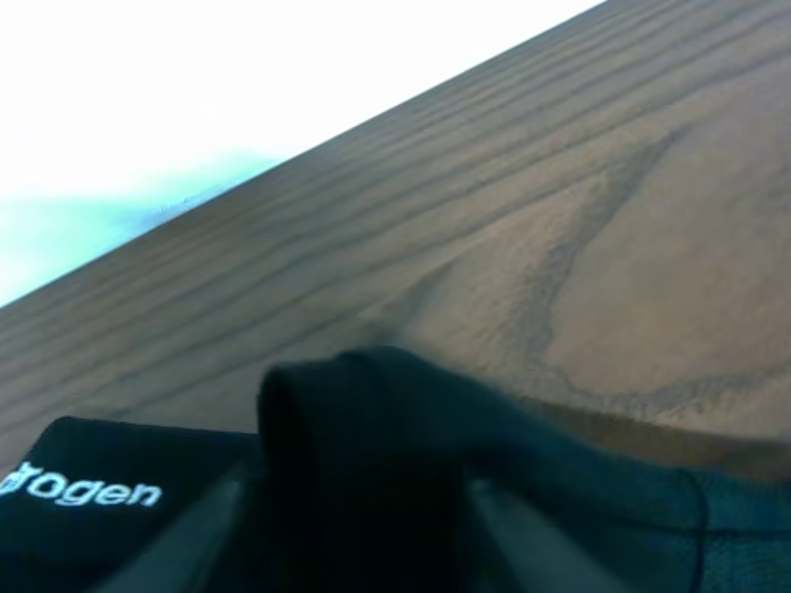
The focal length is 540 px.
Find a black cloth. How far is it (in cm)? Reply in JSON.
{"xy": [414, 491], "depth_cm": 9.1}
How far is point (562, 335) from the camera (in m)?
0.138
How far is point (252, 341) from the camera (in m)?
0.148
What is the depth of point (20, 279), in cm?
16.6
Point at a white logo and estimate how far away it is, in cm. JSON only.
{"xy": [78, 493], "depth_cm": 10.9}
